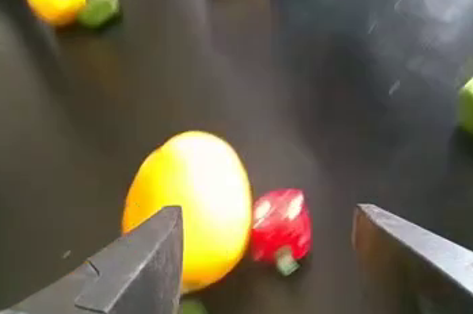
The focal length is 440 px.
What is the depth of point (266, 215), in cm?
20.4
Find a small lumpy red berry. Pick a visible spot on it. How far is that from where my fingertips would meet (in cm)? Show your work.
Where the fingertips would meet: at (277, 224), depth: about 10.9 cm
Small lumpy red berry: at (282, 226), depth: about 20.1 cm
Ahead = object depth - fingertip depth = 20.1 - 10.9 = 9.2 cm
Right of the fingertips: about 1.1 cm
Down from the fingertips: about 1.7 cm
Straight-line distance = sqrt(ahead^2 + right^2 + down^2) = sqrt(9.2^2 + 1.1^2 + 1.7^2) = 9.4 cm
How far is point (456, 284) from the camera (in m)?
0.066
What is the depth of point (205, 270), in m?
0.185
